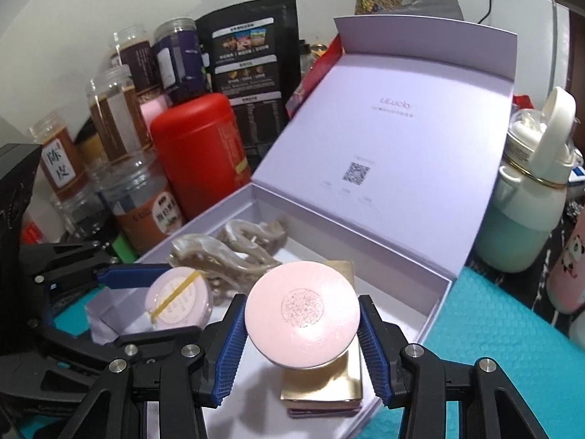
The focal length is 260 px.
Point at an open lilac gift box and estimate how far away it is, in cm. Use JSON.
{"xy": [429, 302], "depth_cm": 18.0}
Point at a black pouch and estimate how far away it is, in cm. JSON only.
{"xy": [253, 63], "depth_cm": 27.0}
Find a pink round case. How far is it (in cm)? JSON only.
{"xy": [301, 314], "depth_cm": 10.2}
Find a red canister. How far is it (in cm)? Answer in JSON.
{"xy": [199, 151], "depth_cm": 24.5}
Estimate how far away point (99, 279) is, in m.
0.14
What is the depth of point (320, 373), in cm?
12.5
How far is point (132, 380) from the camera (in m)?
0.06
